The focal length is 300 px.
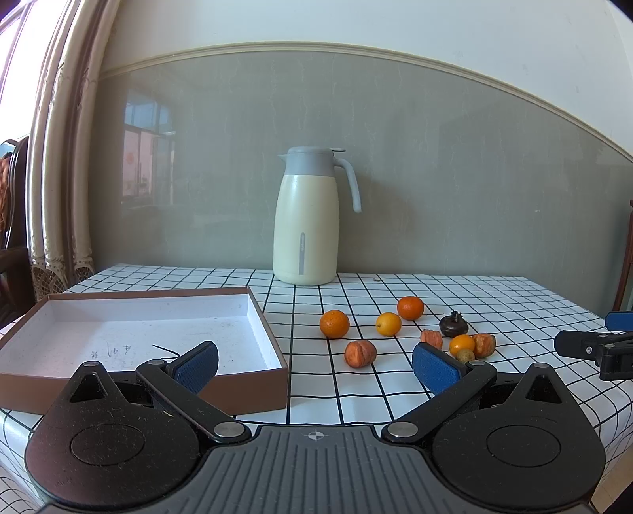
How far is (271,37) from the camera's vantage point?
56.9 cm

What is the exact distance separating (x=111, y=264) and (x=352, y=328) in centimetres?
68.8

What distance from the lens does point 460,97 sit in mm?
618

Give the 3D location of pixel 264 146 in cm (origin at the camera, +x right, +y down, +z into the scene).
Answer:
(-12.3, -29.7, 64.1)

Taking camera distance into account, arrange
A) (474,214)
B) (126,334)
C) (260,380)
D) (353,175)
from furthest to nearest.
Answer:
(474,214) > (353,175) > (126,334) > (260,380)

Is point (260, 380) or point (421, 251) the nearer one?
point (260, 380)

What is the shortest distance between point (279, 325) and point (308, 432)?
37.0 cm

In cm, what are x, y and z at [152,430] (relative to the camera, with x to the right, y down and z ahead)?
(-3.8, 3.7, 5.4)

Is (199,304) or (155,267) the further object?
(155,267)

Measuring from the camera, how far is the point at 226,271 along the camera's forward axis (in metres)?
0.656

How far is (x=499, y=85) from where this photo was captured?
1.980 feet

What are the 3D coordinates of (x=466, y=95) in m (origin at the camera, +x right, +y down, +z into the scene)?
(0.402, -0.480, 0.617)

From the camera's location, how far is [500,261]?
0.739 m

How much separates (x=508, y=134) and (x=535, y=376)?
85.8 cm

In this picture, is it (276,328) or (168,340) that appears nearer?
(168,340)

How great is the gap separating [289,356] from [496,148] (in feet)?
2.485

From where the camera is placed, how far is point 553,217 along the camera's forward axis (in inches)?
28.00

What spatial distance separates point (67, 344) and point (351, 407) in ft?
1.197

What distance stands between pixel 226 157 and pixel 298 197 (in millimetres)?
239

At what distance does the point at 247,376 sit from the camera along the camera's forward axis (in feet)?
0.754

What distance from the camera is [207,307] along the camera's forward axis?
1.348ft

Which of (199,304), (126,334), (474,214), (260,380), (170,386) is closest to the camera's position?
(170,386)

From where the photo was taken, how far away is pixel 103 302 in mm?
351
